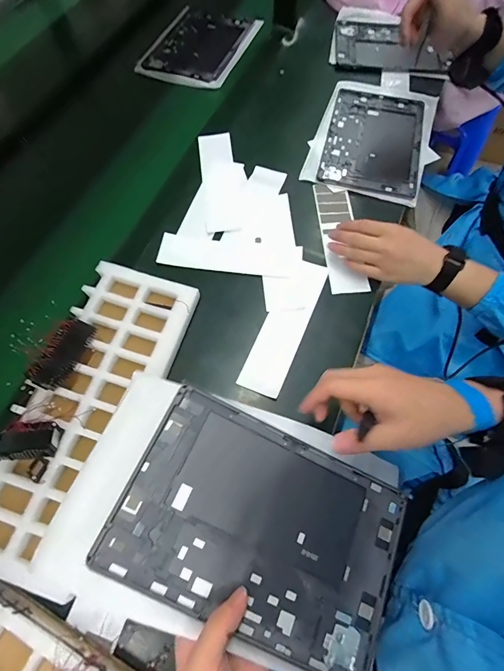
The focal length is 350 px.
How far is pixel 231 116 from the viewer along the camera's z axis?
2.208 ft

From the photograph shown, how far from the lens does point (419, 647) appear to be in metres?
0.28

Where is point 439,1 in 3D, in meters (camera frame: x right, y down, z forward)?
(0.259, -0.463, 0.488)

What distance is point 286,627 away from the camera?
0.987 ft

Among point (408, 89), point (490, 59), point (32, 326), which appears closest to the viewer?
point (32, 326)

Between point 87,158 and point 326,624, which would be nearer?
point 326,624

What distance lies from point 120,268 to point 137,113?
1.339 feet

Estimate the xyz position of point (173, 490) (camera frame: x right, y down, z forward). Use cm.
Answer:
(-7.1, 14.0, 32.0)

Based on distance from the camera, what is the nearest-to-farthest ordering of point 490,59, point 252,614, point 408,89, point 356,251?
point 252,614 < point 356,251 < point 490,59 < point 408,89

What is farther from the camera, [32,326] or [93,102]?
[93,102]

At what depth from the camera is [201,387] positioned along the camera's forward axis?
45.3cm

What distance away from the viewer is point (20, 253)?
0.68 meters

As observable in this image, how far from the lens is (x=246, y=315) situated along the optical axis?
492 millimetres

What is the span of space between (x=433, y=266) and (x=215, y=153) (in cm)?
40.8

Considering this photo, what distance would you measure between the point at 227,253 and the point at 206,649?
0.46 metres

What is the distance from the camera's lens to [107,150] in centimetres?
69.5

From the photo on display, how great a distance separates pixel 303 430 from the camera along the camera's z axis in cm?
37.5

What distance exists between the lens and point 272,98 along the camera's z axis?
0.69 meters

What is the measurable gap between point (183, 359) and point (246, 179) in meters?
0.34

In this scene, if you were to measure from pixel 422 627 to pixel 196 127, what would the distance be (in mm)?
803

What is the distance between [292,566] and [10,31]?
1.31 meters

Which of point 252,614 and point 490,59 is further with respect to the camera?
point 490,59

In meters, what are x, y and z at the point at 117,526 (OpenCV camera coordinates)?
(-0.114, 0.162, 0.300)
